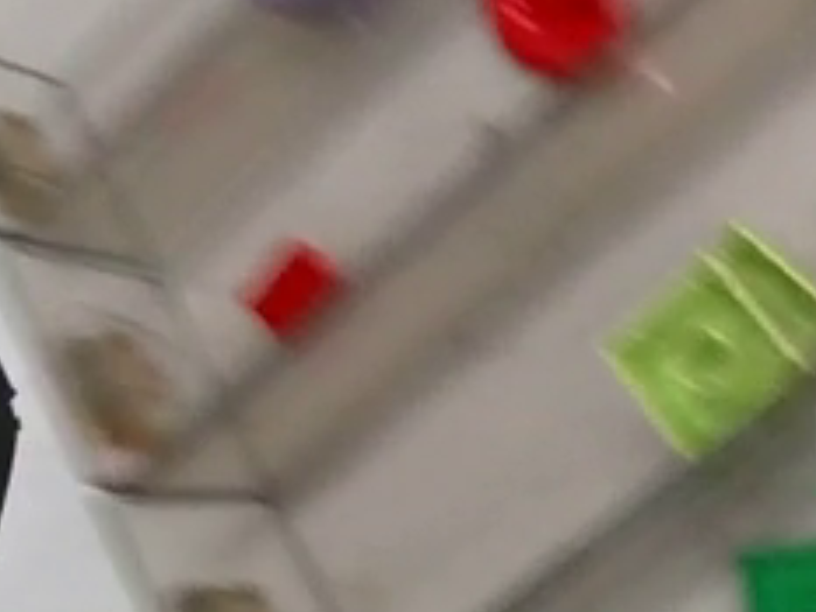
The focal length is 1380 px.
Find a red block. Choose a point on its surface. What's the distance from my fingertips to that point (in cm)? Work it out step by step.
Where the fingertips would meet: pixel (404, 385), depth ≈ 14.9 cm
Red block: pixel (302, 285), depth ≈ 37.6 cm
Ahead = object depth - fingertip depth = 37.6 - 14.9 = 22.7 cm
Right of the fingertips ≈ -3.7 cm
Down from the fingertips ≈ -0.3 cm
Straight-line distance = √(ahead² + right² + down²) = √(22.7² + (-3.7)² + (-0.3)²) = 23.0 cm
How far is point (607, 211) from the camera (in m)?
0.348
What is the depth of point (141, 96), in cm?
43.1
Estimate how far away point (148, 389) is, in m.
0.374
